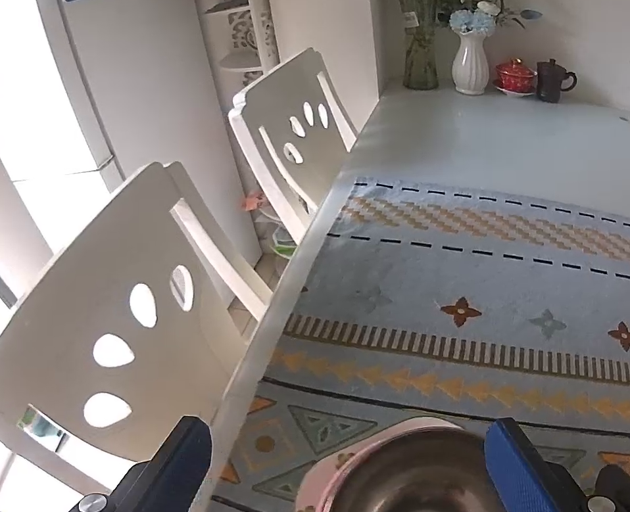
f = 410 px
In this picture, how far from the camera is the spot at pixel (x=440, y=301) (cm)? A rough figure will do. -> 43
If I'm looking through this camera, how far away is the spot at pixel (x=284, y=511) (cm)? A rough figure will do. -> 28
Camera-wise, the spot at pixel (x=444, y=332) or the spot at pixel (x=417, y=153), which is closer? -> spot at pixel (x=444, y=332)
